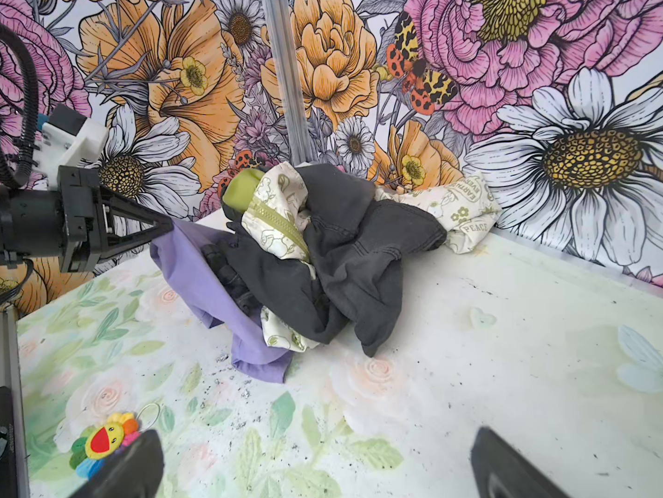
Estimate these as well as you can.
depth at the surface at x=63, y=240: 26.2 centimetres
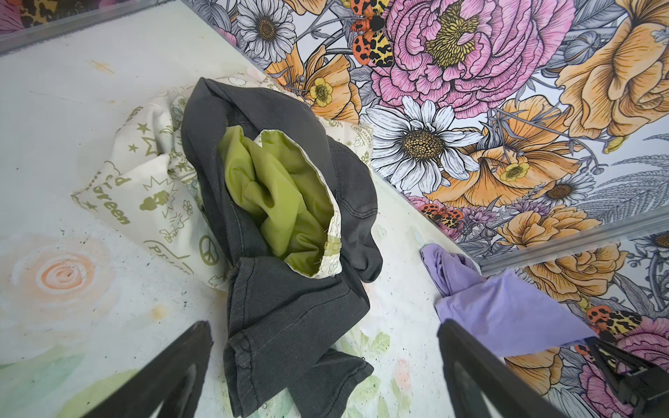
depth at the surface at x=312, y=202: 27.1 centimetres
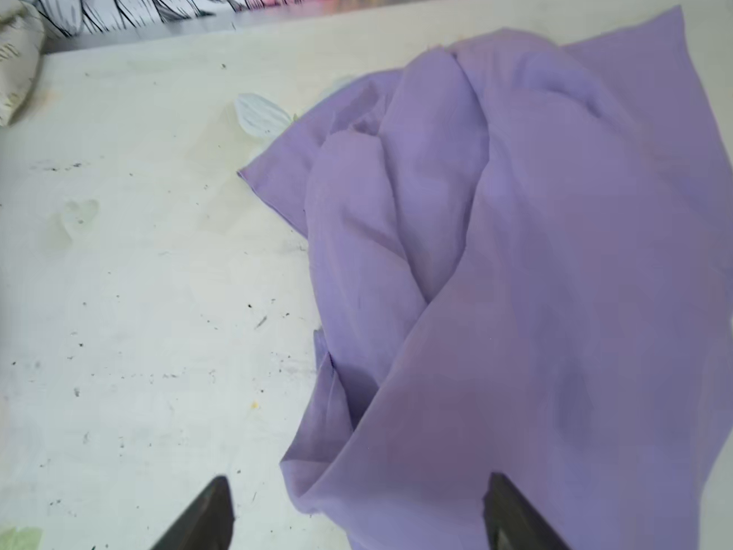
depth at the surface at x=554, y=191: 19.5 centimetres
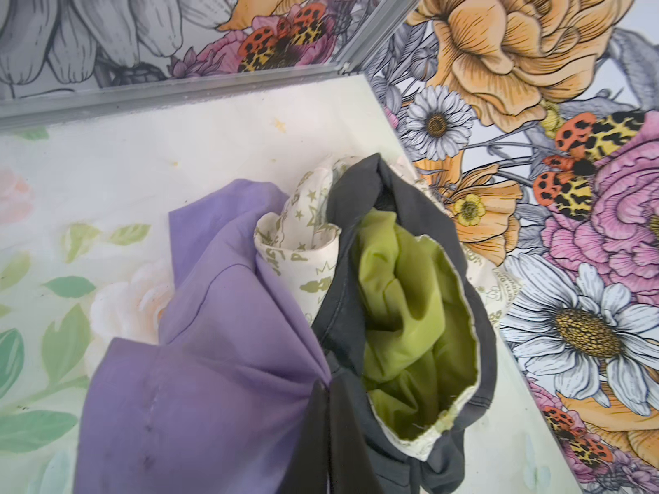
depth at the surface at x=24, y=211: 20.7 centimetres
